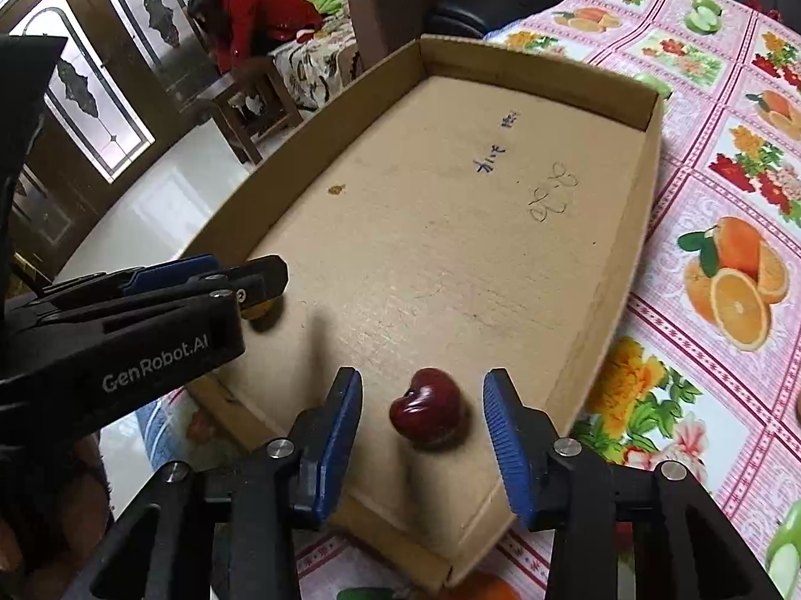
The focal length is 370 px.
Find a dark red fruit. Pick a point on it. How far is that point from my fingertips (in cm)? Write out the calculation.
Where the fingertips would meet: at (423, 385), depth ≈ 12.9 cm
Dark red fruit: at (429, 408), depth ≈ 13.3 cm
Ahead = object depth − fingertip depth = 13.3 − 12.9 = 0.4 cm
Right of the fingertips ≈ 0.2 cm
Down from the fingertips ≈ 1.0 cm
Total distance = √(ahead² + right² + down²) = √(0.4² + 0.2² + 1.0²) = 1.1 cm
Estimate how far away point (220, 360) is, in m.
0.086
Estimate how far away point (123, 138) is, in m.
2.004
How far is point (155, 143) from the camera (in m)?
2.225
